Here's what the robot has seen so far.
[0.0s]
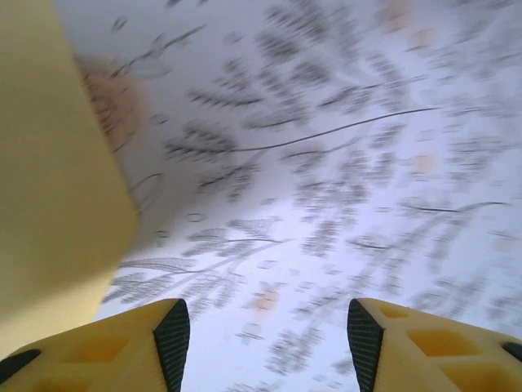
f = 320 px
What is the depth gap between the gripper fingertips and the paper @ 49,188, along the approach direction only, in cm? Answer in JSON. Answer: {"answer_cm": 2.1}
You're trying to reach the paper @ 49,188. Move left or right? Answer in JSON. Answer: {"answer": "left"}
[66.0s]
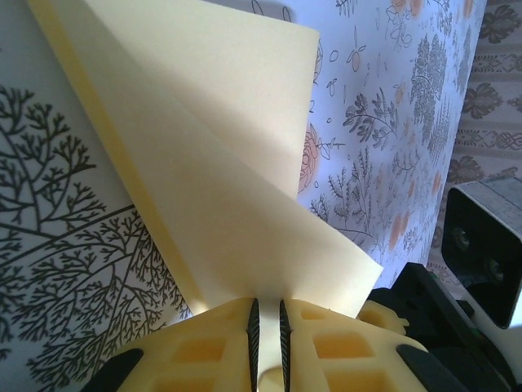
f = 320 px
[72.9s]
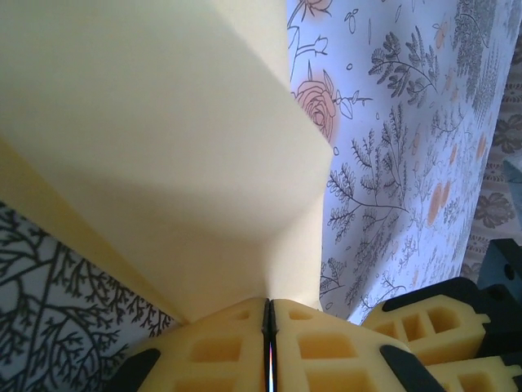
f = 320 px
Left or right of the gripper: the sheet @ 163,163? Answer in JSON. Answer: {"answer": "left"}
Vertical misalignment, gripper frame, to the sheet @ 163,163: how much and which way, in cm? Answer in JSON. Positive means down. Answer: {"down_cm": -5.1}
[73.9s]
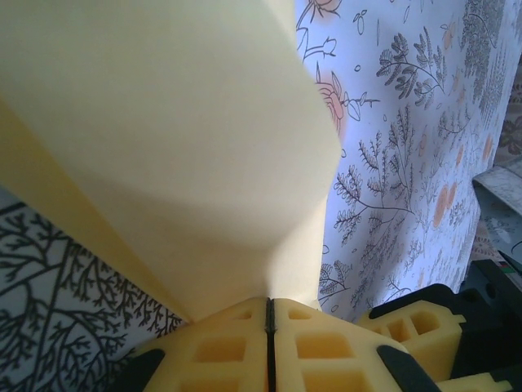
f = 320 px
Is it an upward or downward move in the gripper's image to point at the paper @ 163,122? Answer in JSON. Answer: {"answer": "up"}
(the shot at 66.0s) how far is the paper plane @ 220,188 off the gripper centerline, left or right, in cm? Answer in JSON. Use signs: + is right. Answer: {"right_cm": -1.3}
